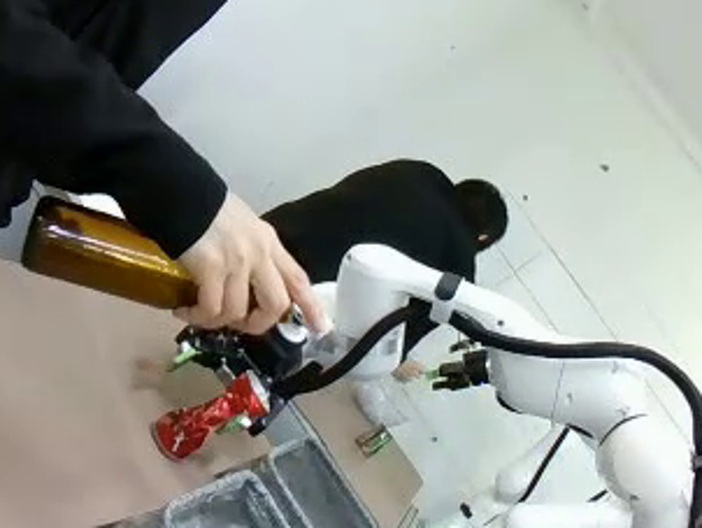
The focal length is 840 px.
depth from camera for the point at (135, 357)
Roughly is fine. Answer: 1.00 metres
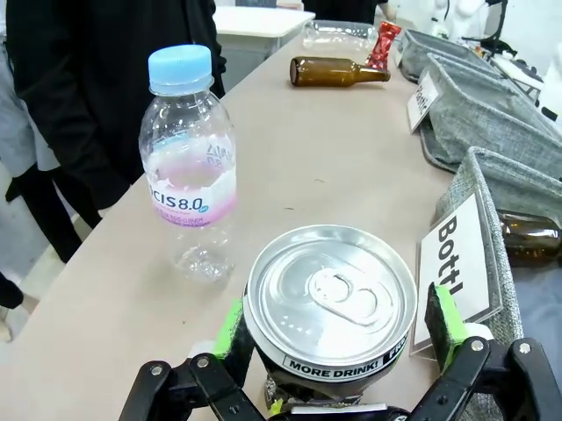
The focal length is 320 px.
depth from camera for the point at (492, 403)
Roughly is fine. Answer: 0.12 metres
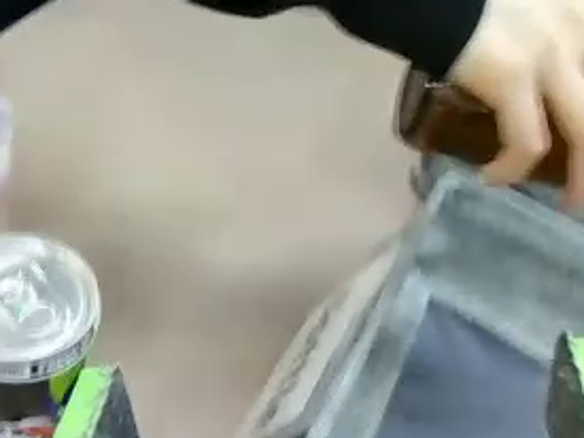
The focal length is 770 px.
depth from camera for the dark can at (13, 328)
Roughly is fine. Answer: 0.23 metres
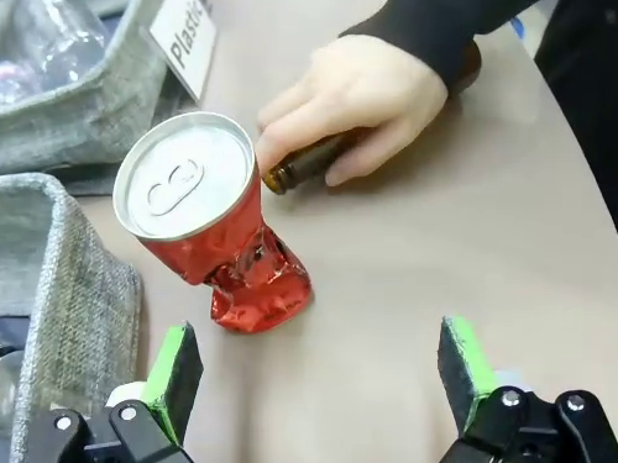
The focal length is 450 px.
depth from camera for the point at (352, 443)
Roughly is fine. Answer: 0.20 metres
